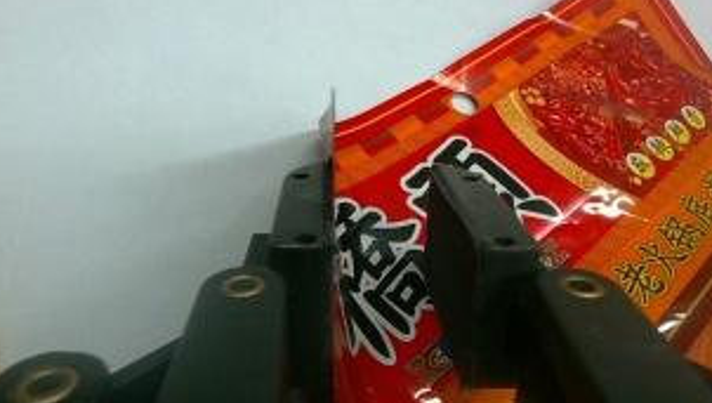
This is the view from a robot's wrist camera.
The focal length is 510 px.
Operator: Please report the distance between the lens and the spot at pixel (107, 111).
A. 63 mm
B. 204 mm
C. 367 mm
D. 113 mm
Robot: D.
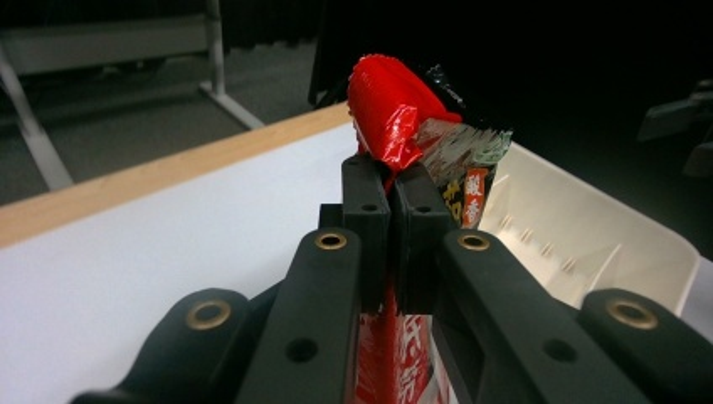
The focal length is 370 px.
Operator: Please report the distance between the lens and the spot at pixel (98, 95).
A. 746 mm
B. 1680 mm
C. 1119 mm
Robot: B.
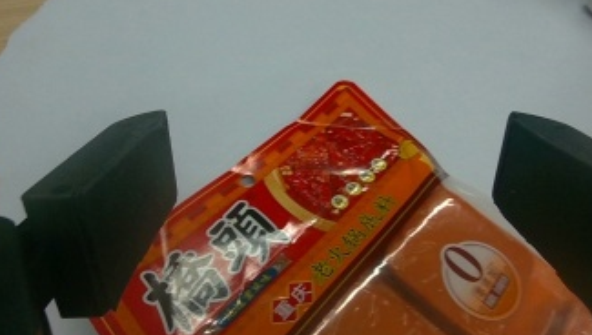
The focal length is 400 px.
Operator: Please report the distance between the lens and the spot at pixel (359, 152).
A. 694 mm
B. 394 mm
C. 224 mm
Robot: C.
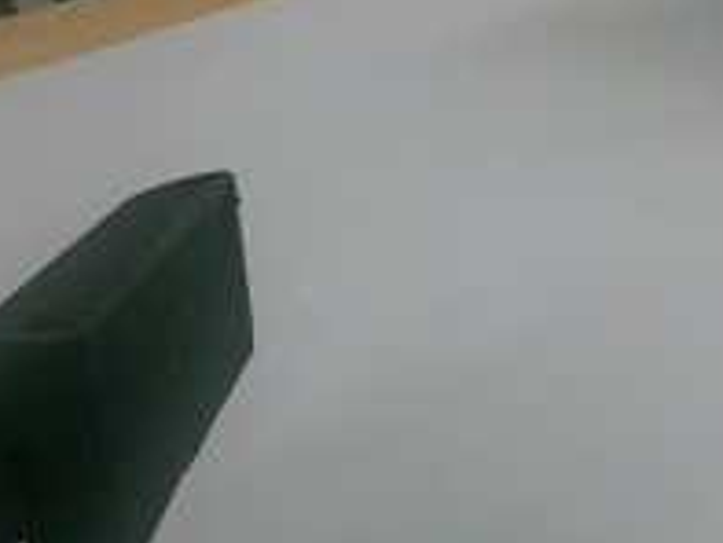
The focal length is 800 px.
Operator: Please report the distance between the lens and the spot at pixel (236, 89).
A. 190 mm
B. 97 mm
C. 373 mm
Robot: C.
